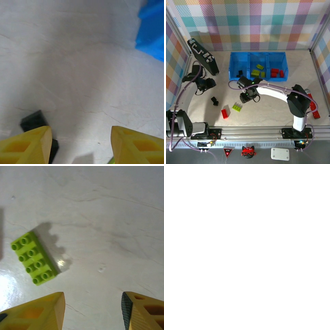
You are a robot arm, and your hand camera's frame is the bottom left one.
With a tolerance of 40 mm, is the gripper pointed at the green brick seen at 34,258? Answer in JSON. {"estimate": false}
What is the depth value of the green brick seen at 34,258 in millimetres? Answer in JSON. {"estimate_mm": 162}
